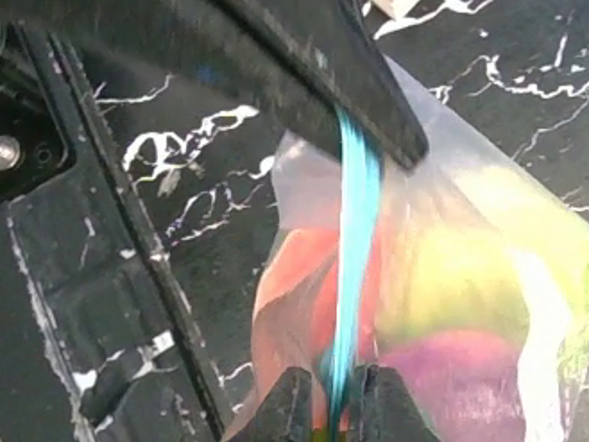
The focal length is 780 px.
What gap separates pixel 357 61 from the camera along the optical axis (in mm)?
131

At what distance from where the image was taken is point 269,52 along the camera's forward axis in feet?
0.416

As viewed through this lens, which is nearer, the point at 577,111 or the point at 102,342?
the point at 577,111

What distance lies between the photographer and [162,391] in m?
0.422

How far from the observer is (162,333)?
42.8 cm

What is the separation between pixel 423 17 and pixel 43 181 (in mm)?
233

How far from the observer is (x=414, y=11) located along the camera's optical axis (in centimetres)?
42.5

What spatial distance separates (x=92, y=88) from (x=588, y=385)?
0.319m

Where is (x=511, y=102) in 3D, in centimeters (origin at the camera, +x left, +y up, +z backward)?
(-11.4, 6.1, -40.1)

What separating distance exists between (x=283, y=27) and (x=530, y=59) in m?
0.314

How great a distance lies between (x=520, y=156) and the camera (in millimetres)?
394

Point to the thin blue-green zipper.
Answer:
[348,263]

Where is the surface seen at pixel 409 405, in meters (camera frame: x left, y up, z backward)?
(-0.018, -0.029, -0.118)

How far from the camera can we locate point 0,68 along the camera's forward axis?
0.474 meters

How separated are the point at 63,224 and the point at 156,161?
65 mm

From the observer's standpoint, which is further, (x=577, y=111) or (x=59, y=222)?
(x=59, y=222)

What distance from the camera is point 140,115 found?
17.96 inches
